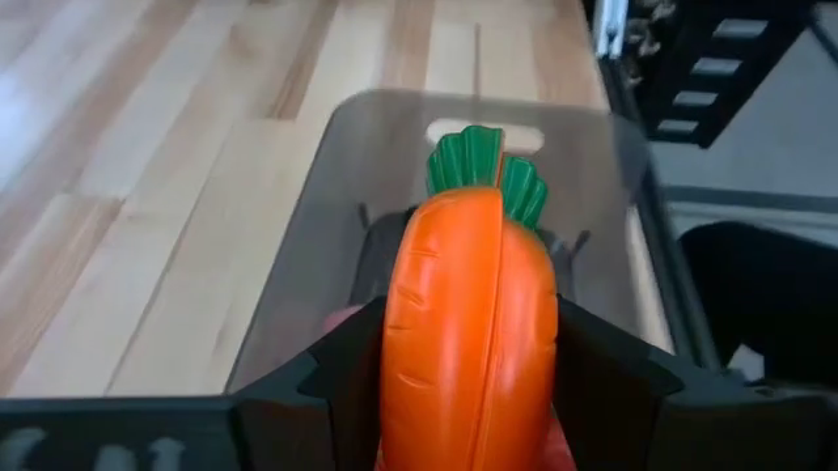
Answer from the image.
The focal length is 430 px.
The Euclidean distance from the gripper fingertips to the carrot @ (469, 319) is 0.031 m.
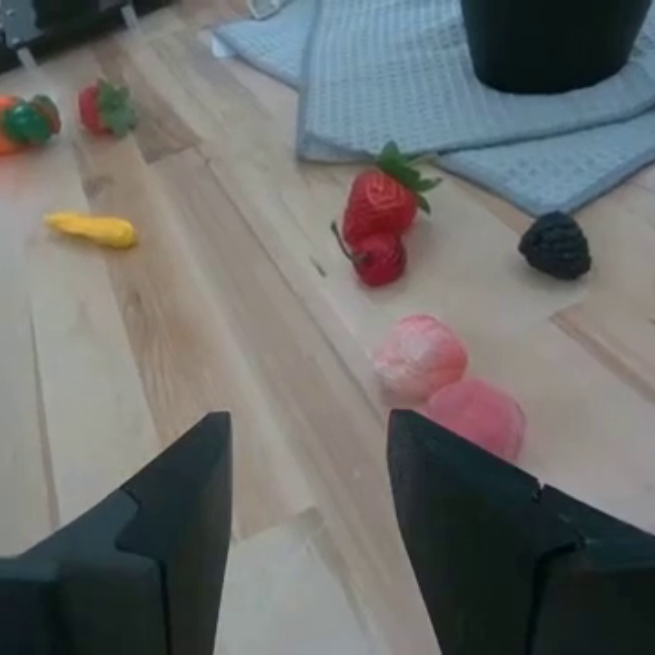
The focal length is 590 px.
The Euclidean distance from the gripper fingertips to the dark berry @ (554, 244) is 0.166 m.
